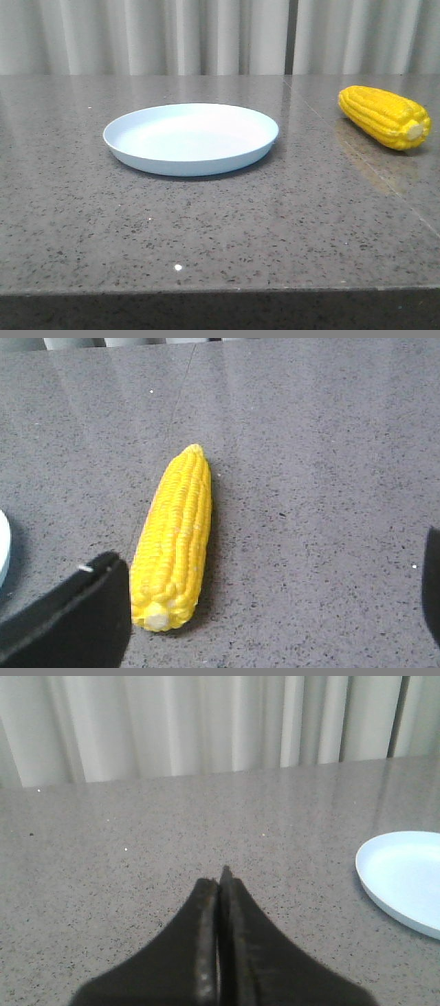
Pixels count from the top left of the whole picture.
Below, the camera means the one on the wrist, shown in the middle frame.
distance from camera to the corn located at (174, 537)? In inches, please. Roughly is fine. About 12 inches from the camera.
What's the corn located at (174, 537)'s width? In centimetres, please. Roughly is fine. Best guess: 5 centimetres.
